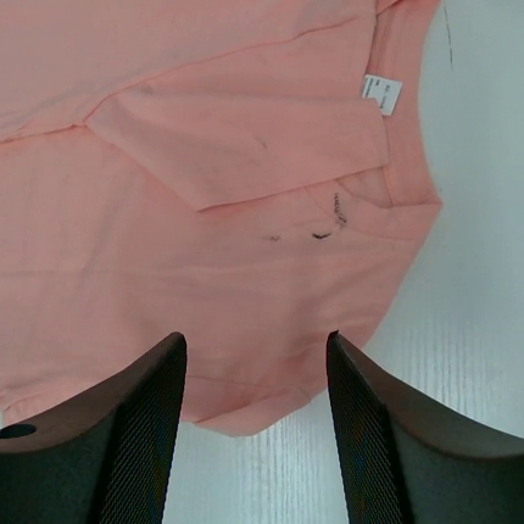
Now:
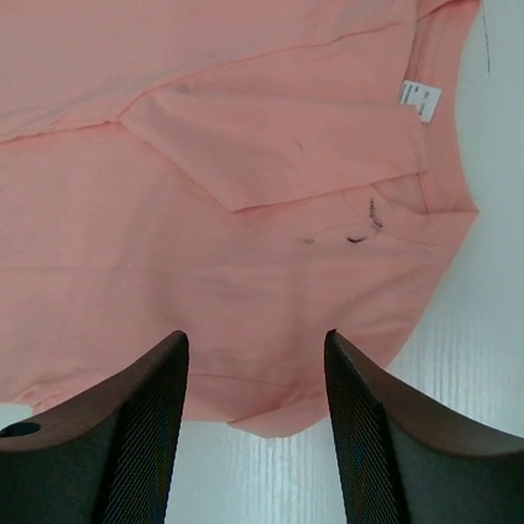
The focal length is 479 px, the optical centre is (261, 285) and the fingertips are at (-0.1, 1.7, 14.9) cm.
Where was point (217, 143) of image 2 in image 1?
[181, 143]
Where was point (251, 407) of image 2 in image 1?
[218, 407]
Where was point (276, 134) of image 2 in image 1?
[239, 132]
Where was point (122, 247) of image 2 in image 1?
[90, 250]
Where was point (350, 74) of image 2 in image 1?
[312, 70]
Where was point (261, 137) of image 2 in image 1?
[224, 135]
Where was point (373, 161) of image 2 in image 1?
[336, 156]
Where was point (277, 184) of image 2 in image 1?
[241, 182]
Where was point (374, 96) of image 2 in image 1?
[336, 91]
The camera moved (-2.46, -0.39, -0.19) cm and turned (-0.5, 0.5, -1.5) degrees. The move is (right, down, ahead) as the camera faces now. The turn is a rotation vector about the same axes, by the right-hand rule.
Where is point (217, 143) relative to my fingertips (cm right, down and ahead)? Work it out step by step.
Match in image 1: (181, 143)
Lens distortion: small
Without the rotation = (181, 143) rotated by (0.5, -0.5, 1.5) degrees = (180, 136)
Disparity in x = 180 - 217 = -37 px
Pixels from centre = 180 - 261 = -81 px
Depth = (focal length * move right - pixels from centre * move ahead) / disparity = (479 * (-2.46) - (-81) * (-0.19)) / (-37) = (-1178.34 - 15.39) / (-37) = -1193.73 / (-37) = 32.3 cm
Right of the camera = (x - centre x) * depth / focal length = (217 - 261) * 32.3 / 479 = -3.0 cm
Down from the camera = (y - centre y) * depth / focal length = (143 - 285) * 32.3 / 479 = -9.6 cm
From the fingertips = (right, down, depth) - fingertips = (-3.0, -9.6, 32.3) - (-0.1, 1.7, 14.9) = (-2.9, -11.3, 17.4) cm
Is that point where the fingertips would close? no
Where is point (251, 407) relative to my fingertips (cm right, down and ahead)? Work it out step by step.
Match in image 1: (218, 407)
Lens distortion: small
Without the rotation = (218, 407) rotated by (0.5, -0.5, 1.5) degrees = (211, 401)
Disparity in x = 211 - 251 = -40 px
Pixels from centre = 211 - 261 = -50 px
Depth = (focal length * move right - pixels from centre * move ahead) / disparity = (479 * (-2.46) - (-50) * (-0.19)) / (-40) = (-1178.34 - 9.5) / (-40) = -1187.84 / (-40) = 29.7 cm
Right of the camera = (x - centre x) * depth / focal length = (251 - 261) * 29.7 / 479 = -0.6 cm
Down from the camera = (y - centre y) * depth / focal length = (407 - 285) * 29.7 / 479 = 7.6 cm
From the fingertips = (right, down, depth) - fingertips = (-0.6, 7.6, 29.7) - (-0.1, 1.7, 14.9) = (-0.5, 5.9, 14.8) cm
Is that point where the fingertips would close? no
